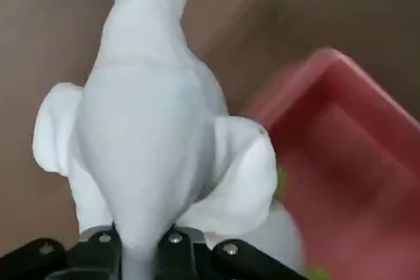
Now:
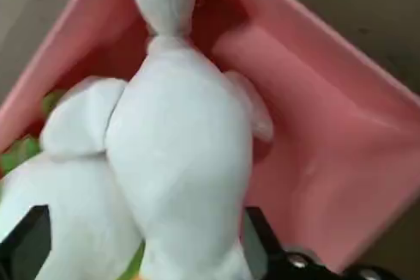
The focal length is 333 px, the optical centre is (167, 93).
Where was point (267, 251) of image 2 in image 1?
on the gripper
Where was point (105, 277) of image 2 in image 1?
out of view
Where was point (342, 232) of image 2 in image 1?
out of view
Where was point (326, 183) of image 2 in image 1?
[412, 254]
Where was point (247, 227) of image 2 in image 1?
on the gripper
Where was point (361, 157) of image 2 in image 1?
out of view
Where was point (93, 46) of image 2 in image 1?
hidden
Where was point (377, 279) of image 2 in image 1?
on the gripper
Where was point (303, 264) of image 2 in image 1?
on the gripper
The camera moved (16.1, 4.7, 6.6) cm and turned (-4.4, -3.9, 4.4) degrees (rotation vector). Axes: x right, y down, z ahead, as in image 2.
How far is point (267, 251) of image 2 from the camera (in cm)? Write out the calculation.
Match in image 1: it moves with the camera, so can't triangulate
Depth by eye ≈ 10.5 cm
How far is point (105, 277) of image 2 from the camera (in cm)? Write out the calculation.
Match in image 1: out of view, so can't triangulate
Depth by eye ≈ 23.0 cm
